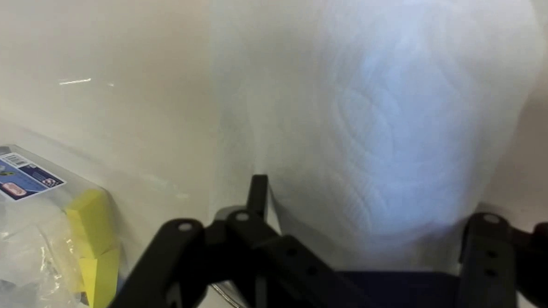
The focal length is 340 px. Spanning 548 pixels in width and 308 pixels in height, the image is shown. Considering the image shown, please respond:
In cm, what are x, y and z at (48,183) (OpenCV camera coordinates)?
(-20.3, 2.7, 30.9)

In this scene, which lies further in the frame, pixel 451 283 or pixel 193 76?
pixel 193 76

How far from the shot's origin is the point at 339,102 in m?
0.14

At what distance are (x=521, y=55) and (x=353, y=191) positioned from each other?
0.08m

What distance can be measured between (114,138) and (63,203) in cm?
8.1

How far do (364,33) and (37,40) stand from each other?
0.26m

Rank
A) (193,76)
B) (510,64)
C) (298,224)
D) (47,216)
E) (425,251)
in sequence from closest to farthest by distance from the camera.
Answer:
1. (510,64)
2. (425,251)
3. (298,224)
4. (193,76)
5. (47,216)

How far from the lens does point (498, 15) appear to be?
113 millimetres

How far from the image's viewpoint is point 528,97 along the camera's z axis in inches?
4.99

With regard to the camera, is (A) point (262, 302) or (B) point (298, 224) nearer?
(A) point (262, 302)

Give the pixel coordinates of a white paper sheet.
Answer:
(377, 107)

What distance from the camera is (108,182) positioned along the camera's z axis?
30.9 cm

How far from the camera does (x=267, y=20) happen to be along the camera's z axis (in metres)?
0.15

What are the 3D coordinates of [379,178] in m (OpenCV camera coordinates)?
(0.044, 0.010, 0.140)

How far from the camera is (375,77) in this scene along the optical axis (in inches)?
5.19

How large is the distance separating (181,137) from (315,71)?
12.2 centimetres

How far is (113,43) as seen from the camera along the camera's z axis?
0.735 feet

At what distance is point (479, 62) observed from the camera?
0.12 metres
